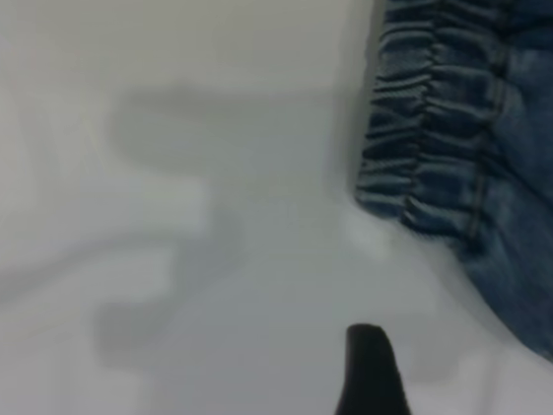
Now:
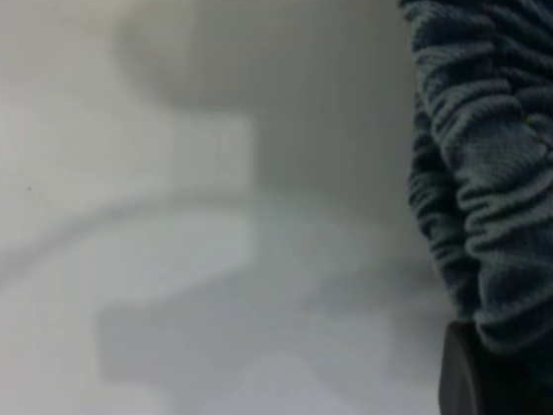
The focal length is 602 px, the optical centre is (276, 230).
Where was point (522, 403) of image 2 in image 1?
on the gripper
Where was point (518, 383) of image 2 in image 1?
on the gripper
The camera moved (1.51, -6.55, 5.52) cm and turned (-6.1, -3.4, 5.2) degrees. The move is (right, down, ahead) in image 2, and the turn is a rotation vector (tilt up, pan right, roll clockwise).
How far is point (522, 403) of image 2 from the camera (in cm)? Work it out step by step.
Match in image 1: it moves with the camera, so can't triangulate
Depth ≈ 9.7 cm
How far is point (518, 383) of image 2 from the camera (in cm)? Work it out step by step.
Match in image 1: it moves with the camera, so can't triangulate
Depth ≈ 10.2 cm
